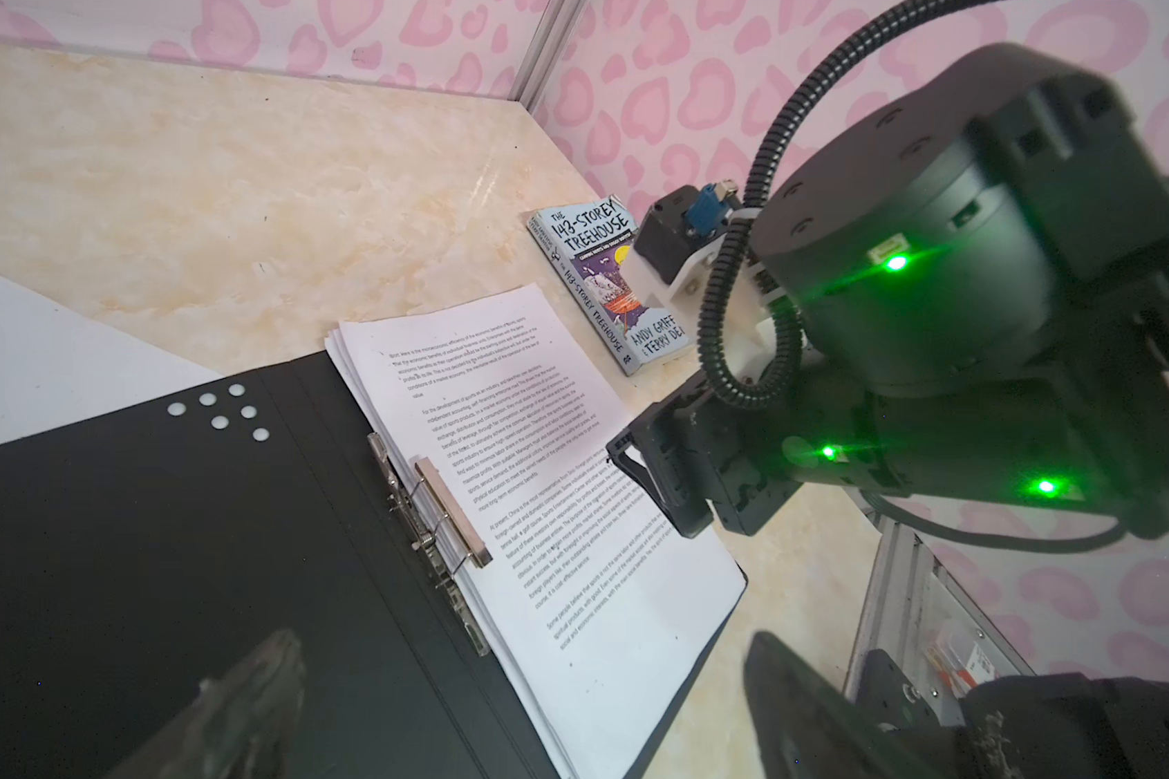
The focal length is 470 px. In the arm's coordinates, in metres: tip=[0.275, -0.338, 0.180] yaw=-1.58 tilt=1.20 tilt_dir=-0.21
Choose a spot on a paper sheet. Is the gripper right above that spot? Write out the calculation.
Paper sheet: pixel (607, 598)
Where the gripper would land: (342, 738)
Gap right in the picture ≈ 0.156 m
Gap up in the picture ≈ 0.075 m
Picture right, in the arm's axes = (cos(yaw), sin(yaw)) = (cos(-1.58), sin(-1.58)) = (-0.009, -1.000)
Picture up, in the arm's axes = (-sin(yaw), cos(yaw)) = (1.000, -0.009)
Move = gap right * picture right + gap up * picture up = 0.156 * (-0.009, -1.000) + 0.075 * (1.000, -0.009) = (0.074, -0.157) m
Goal = tip + move = (0.275, -0.338) + (0.074, -0.157) = (0.349, -0.495) m
Distance to move = sqrt(0.074^2 + (-0.157)^2) = 0.174 m
Lined up (within 0.02 m)? 0.174 >= 0.02, so no
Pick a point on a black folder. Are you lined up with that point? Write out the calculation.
Black folder: pixel (90, 561)
Where the gripper would land: (342, 738)
Gap right in the picture ≈ -0.120 m
Gap up in the picture ≈ 0.056 m
Picture right, in the arm's axes = (cos(yaw), sin(yaw)) = (cos(-1.58), sin(-1.58)) = (-0.009, -1.000)
Picture up, in the arm's axes = (-sin(yaw), cos(yaw)) = (1.000, -0.009)
Move = gap right * picture right + gap up * picture up = -0.120 * (-0.009, -1.000) + 0.056 * (1.000, -0.009) = (0.057, 0.119) m
Goal = tip + move = (0.275, -0.338) + (0.057, 0.119) = (0.332, -0.219) m
Distance to move = sqrt(0.057^2 + 0.119^2) = 0.132 m
Lined up (within 0.02 m)? 0.132 >= 0.02, so no
